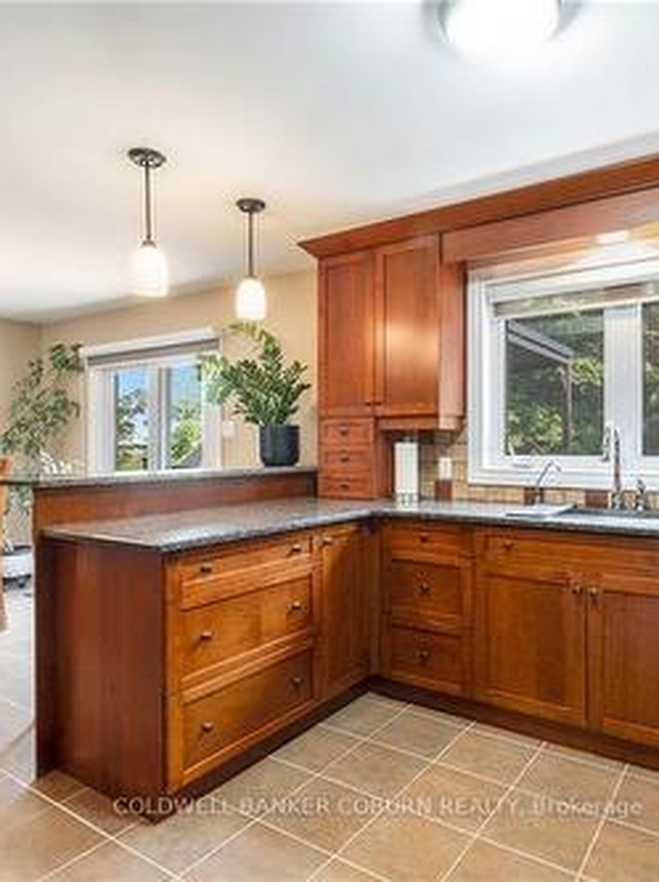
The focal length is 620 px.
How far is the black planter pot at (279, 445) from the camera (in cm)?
345.7
